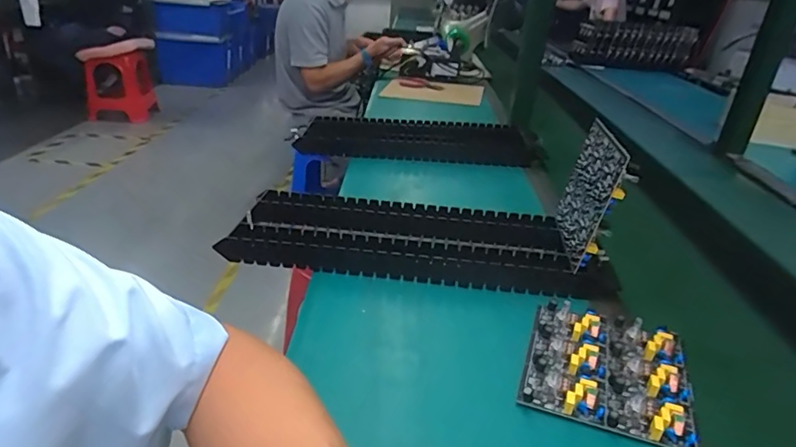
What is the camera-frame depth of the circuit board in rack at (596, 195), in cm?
57.5
